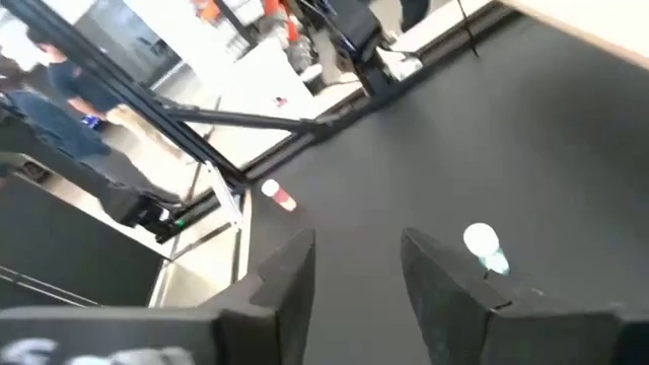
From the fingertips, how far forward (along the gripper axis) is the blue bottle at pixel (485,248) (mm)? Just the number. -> 152
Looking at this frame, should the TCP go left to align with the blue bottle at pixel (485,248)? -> nope
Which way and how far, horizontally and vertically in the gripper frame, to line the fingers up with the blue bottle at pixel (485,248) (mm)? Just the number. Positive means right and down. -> (129, 98)
